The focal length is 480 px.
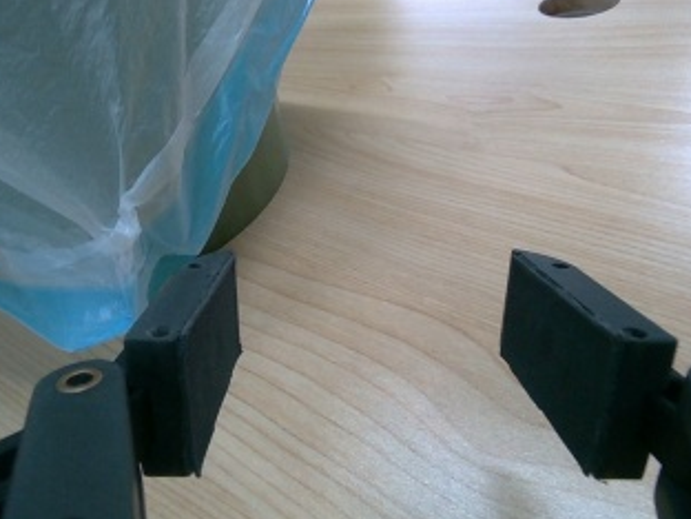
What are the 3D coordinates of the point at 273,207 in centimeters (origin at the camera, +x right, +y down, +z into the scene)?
(-3.6, -2.6, 24.2)

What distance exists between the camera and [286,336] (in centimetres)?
18.3

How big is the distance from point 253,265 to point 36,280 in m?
0.085

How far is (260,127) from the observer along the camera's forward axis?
0.185 m

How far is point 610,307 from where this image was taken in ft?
0.259

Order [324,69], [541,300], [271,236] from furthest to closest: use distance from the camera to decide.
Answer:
[324,69]
[271,236]
[541,300]

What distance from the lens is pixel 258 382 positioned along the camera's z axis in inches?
6.71

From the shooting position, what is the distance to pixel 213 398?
0.083m

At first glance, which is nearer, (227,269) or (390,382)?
(227,269)

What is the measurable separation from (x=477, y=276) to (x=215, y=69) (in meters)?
0.119

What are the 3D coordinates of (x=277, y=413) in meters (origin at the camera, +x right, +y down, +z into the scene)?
(-0.023, 0.052, 0.161)

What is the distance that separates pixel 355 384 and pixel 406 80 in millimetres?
214

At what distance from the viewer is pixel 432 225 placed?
0.684 ft

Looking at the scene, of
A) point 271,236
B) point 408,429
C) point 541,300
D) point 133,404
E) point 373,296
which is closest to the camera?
point 133,404

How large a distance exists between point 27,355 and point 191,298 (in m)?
0.170

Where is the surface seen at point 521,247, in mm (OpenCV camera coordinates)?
(68, -5, 189)

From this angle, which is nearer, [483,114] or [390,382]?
[390,382]

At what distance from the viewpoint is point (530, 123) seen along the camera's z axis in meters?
0.245

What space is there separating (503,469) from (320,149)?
190 mm

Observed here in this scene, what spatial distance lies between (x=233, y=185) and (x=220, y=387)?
146 mm

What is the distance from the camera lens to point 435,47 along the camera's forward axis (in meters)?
0.331

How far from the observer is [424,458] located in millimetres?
141

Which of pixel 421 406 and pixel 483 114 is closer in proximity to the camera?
pixel 421 406
